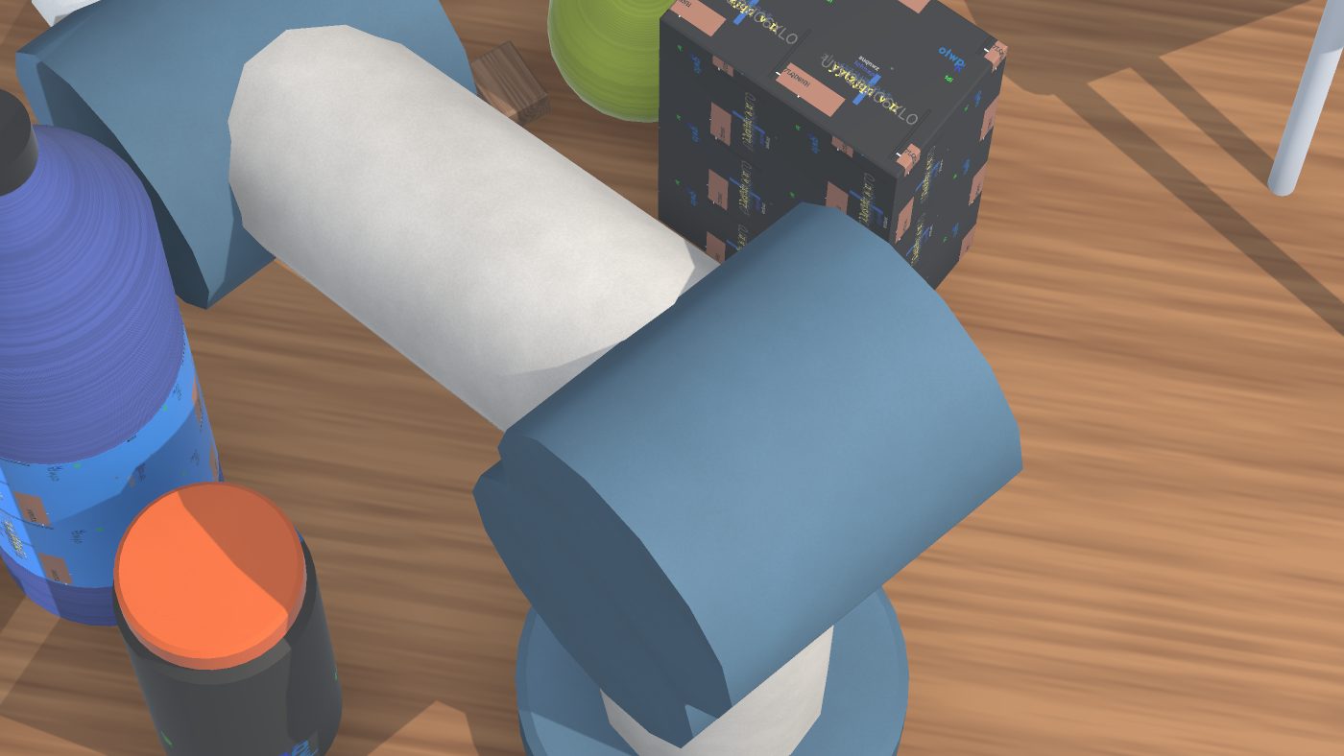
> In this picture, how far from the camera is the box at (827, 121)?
4.3 feet
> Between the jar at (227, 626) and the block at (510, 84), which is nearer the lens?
The jar
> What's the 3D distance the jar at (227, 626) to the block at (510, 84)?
1.0 feet
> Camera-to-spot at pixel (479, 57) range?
4.9 feet
